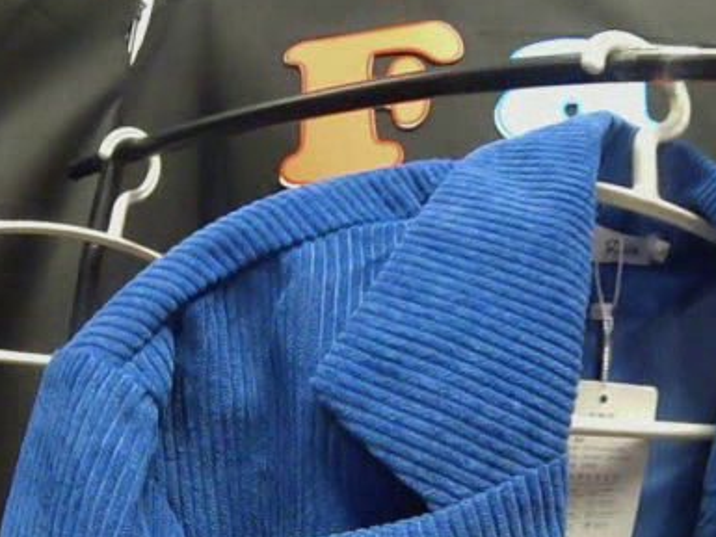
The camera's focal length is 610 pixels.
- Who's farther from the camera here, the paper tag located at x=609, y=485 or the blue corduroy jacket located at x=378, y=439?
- the paper tag
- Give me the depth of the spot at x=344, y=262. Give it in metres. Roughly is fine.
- 0.16 m
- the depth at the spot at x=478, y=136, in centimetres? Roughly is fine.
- 76 cm
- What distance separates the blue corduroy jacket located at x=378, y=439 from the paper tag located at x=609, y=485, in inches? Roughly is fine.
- 5 in
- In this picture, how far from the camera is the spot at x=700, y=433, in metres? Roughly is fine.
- 0.20 m
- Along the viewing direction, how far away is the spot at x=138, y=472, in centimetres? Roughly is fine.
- 13 cm
